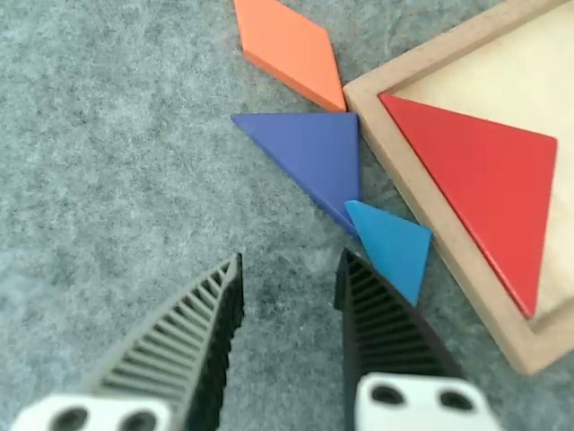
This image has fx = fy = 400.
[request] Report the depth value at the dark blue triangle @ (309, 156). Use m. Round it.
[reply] I'd estimate 0.15 metres.
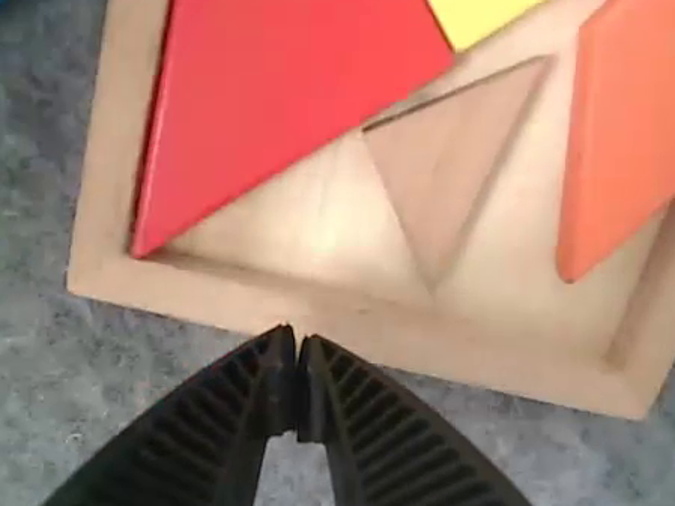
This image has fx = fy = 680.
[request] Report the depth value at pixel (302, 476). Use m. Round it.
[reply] I'd estimate 0.16 metres.
